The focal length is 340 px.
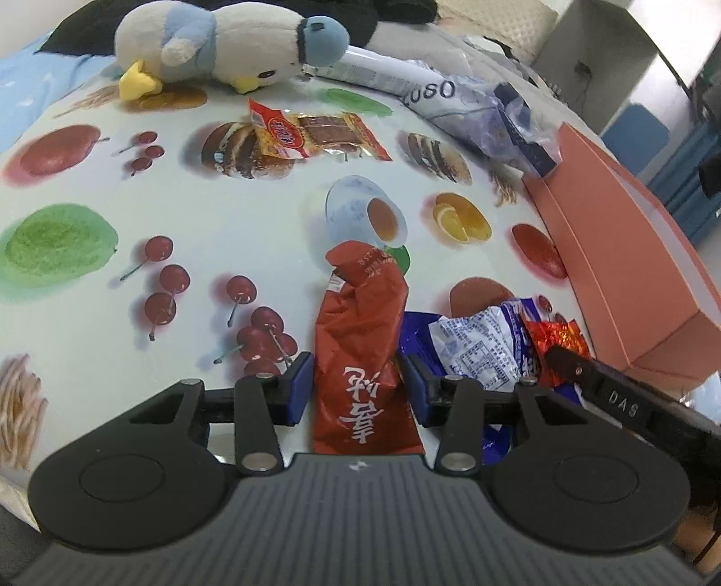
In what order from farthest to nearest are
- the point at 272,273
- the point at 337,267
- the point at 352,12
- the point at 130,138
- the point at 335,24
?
the point at 352,12
the point at 335,24
the point at 130,138
the point at 272,273
the point at 337,267

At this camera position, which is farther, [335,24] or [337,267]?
[335,24]

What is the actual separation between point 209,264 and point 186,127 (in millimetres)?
170

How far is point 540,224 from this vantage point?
383mm

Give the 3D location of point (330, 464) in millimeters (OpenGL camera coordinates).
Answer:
(-6, -37, -61)

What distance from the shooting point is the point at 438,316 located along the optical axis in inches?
8.05

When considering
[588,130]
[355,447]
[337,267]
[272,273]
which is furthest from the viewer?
[588,130]

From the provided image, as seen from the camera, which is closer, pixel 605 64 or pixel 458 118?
pixel 458 118

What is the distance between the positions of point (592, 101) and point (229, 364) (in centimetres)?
228.4

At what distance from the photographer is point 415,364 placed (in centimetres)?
12.5

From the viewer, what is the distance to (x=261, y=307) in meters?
0.18

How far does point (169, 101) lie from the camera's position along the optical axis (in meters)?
0.27

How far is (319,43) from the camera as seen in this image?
0.950ft

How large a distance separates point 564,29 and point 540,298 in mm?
2091

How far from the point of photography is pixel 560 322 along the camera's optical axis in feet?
0.90

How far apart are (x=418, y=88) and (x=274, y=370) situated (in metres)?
0.45

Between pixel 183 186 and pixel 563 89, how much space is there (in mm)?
2301

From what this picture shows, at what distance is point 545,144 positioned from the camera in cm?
37.5

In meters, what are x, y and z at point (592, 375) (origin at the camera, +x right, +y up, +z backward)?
(0.141, -0.056, -0.164)

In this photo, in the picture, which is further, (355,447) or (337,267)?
(337,267)

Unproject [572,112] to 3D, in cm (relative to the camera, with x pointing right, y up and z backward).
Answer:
(79.9, 64.3, -95.9)

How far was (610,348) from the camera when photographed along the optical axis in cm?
24.8

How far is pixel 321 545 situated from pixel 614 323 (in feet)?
1.07
